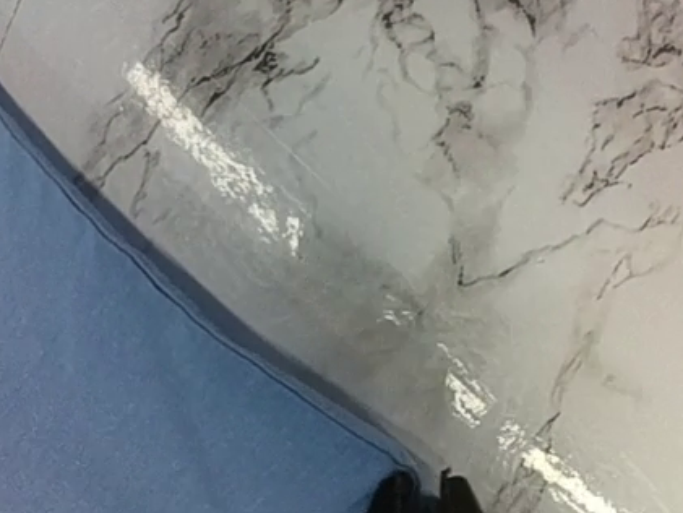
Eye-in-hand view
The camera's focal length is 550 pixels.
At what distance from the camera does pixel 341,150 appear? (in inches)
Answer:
~4.7 inches
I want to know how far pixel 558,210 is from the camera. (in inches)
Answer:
~4.7 inches
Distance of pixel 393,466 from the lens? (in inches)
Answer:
~4.7 inches
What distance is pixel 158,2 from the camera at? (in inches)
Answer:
~4.7 inches
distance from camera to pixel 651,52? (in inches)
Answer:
~4.7 inches
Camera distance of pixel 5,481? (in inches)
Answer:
~4.7 inches
